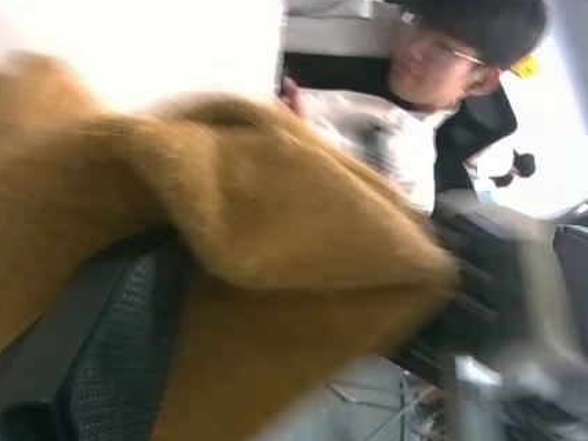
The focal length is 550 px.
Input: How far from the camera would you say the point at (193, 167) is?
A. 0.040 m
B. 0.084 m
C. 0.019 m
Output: B.
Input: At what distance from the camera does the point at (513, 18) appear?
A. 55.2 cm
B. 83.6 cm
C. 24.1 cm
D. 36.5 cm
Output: B.
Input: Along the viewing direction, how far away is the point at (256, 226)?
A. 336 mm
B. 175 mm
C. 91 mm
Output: C.
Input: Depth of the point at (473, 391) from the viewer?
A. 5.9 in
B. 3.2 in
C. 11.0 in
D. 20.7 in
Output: A.
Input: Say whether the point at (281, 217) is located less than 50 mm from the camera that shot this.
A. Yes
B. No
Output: B.
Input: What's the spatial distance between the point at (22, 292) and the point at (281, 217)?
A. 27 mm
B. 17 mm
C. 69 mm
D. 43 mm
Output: D.
